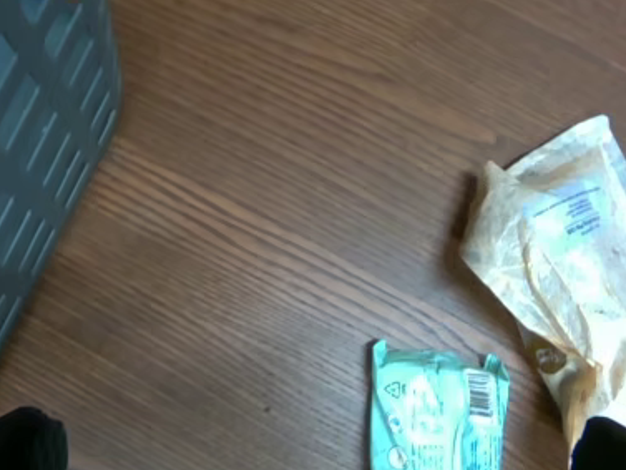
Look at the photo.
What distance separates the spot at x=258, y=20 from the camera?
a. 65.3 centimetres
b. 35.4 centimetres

b

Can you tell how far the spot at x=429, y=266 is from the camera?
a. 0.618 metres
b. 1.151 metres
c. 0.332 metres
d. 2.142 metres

c

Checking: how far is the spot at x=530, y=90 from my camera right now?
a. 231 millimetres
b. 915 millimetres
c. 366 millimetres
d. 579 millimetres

c

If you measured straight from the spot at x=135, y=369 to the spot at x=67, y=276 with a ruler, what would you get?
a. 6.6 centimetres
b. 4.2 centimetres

a

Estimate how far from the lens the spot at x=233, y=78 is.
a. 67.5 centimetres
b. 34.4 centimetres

b

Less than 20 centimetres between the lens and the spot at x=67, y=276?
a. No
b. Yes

a

